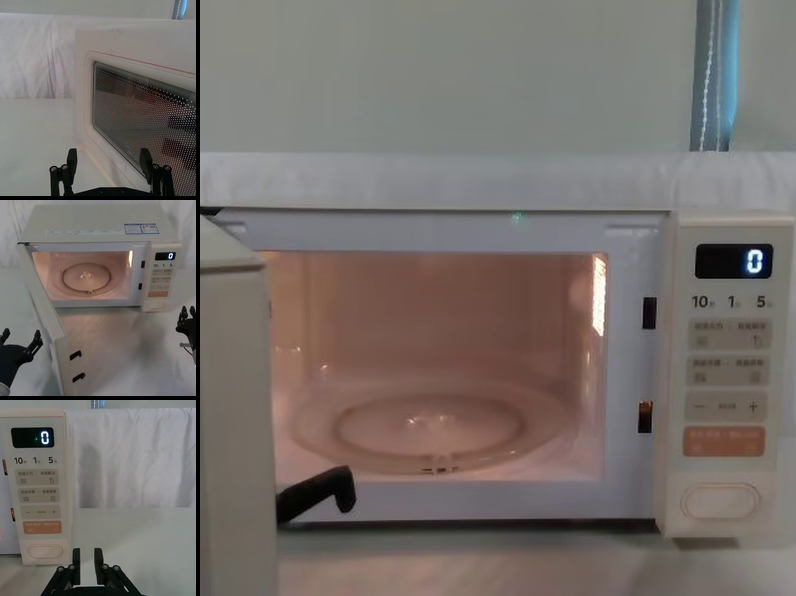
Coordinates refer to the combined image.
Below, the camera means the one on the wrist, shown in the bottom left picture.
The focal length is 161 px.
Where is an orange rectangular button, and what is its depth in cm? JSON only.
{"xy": [41, 528], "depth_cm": 24.9}
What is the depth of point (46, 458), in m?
0.211
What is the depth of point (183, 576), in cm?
27.1
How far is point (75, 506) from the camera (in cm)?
60.9
